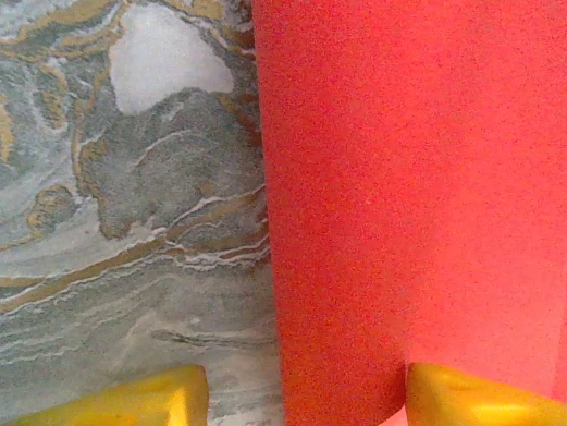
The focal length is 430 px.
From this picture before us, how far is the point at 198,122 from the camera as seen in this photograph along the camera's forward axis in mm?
83

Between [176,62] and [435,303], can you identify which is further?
[435,303]

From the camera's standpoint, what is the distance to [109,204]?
3.21 inches

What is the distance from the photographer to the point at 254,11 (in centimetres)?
8.0

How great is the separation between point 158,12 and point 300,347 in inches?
2.89

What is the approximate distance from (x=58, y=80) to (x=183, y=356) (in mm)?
59

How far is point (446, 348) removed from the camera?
0.108 metres

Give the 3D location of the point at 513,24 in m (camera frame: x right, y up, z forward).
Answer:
(0.052, 0.042, 0.095)

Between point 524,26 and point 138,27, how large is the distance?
0.273 feet

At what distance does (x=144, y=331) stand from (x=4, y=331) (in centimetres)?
2.5

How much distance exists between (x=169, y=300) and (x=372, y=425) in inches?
2.35

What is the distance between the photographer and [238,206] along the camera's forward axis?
8.8 centimetres

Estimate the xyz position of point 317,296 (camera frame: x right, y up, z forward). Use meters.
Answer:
(0.008, -0.019, 0.094)

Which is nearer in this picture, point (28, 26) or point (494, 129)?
point (28, 26)

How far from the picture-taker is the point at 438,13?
0.089 m

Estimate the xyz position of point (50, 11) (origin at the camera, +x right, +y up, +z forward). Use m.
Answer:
(-0.039, 0.033, 0.073)

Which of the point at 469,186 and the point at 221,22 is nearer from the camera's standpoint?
the point at 221,22

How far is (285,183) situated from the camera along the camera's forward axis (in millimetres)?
87

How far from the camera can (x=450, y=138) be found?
0.315 ft

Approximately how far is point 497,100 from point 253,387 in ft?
0.287

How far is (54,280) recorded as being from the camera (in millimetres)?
82
